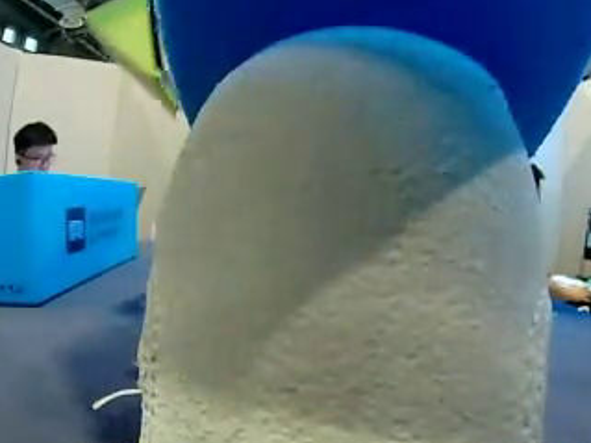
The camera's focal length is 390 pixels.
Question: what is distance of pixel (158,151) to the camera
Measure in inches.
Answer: It's 99.2 in away.

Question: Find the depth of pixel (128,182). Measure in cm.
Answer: 64.9 cm, roughly.

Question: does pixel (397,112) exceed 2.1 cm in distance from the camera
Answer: Yes

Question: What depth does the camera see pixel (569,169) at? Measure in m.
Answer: Maybe 2.160 m.

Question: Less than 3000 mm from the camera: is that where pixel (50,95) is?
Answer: Yes

